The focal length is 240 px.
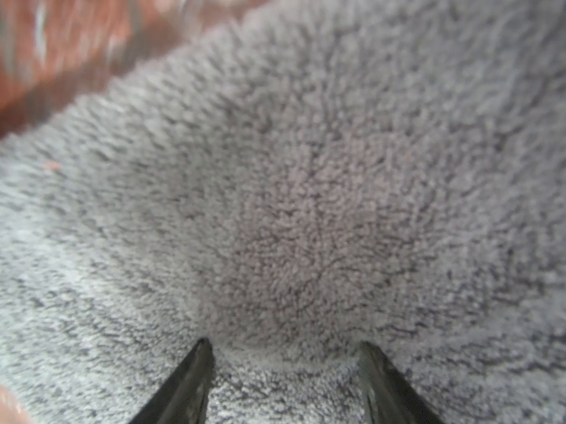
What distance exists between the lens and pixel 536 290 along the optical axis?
7.5cm

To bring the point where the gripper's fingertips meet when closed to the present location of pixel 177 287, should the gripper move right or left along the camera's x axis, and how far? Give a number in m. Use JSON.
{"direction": "left", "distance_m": 0.039}

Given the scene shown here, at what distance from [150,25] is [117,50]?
0.047 ft

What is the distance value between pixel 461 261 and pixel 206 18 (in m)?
0.108

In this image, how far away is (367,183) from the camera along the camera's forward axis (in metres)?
0.074

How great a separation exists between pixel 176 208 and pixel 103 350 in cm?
7.5

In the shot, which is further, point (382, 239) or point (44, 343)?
point (44, 343)

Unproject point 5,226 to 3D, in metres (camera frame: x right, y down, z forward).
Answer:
(-0.110, 0.005, 0.094)

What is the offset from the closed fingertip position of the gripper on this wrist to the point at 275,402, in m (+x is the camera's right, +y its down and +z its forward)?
(-0.001, 0.023, 0.005)

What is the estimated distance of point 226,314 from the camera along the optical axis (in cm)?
9.2

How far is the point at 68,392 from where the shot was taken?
11.5cm

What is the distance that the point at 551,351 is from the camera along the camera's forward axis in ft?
0.258

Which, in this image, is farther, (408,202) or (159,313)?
(159,313)

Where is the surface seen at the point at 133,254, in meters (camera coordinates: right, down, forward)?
(-0.057, 0.015, 0.090)

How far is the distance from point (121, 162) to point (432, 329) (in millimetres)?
122

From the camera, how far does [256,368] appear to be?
9.7cm

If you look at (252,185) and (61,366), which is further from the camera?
(61,366)

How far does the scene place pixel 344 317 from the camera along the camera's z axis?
87mm

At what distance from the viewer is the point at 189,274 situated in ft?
0.295

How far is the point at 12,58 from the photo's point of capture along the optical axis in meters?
0.084

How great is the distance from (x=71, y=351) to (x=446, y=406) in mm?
159

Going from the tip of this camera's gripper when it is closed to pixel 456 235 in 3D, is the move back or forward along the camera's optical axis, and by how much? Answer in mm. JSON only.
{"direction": "back", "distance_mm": 19}

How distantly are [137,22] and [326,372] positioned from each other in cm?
13.5

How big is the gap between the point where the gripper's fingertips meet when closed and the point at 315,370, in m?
0.016

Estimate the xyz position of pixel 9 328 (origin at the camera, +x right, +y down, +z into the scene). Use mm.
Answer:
(-125, 50, 108)
